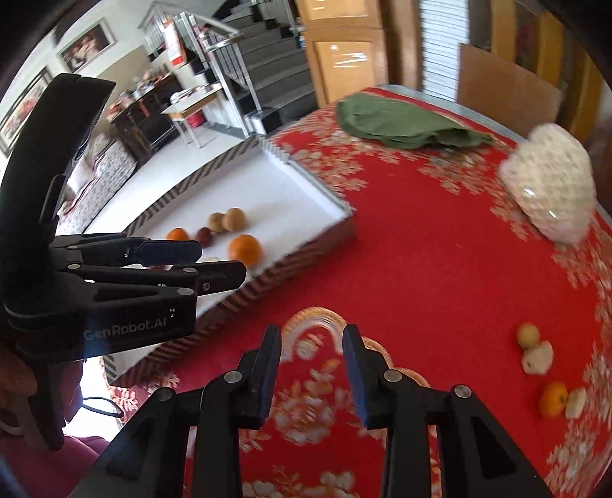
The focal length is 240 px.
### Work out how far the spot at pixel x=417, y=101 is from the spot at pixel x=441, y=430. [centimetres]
Just about 54.4 cm.

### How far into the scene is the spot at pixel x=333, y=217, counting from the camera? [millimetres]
Approximately 247 mm.

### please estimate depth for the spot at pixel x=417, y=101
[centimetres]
Around 35.9 cm.

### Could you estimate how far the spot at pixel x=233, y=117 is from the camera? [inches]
Its depth is about 72.8 in.

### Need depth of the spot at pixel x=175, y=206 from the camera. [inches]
12.4 in from the camera.

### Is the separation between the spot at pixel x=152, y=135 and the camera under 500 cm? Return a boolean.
True

